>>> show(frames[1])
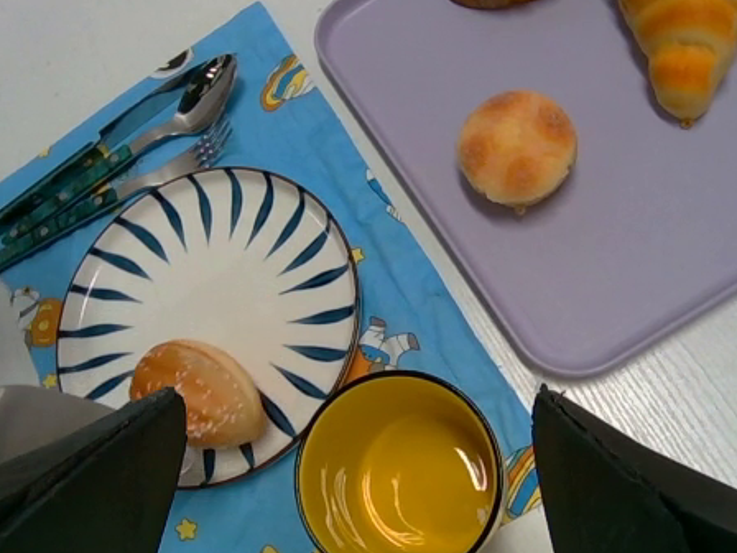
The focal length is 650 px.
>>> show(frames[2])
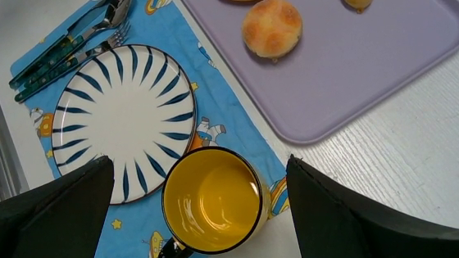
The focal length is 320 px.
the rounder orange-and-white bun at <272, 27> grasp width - 6.4 cm
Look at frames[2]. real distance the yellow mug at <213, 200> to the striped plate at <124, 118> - 15.6 cm
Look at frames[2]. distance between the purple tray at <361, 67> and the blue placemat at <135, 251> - 31.8 cm
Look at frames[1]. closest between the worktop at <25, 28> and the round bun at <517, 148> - The round bun
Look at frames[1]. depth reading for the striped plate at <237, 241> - 40.9 cm
